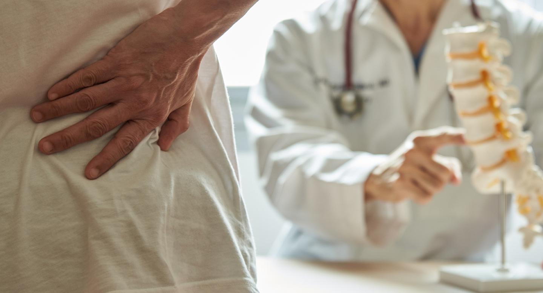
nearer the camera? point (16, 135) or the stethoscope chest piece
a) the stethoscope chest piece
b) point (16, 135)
b) point (16, 135)
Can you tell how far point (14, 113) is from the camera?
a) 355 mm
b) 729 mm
b) 729 mm
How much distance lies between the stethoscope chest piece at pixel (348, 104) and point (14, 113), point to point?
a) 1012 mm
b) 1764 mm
a) 1012 mm
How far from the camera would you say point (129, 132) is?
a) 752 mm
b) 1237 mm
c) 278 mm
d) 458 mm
a) 752 mm
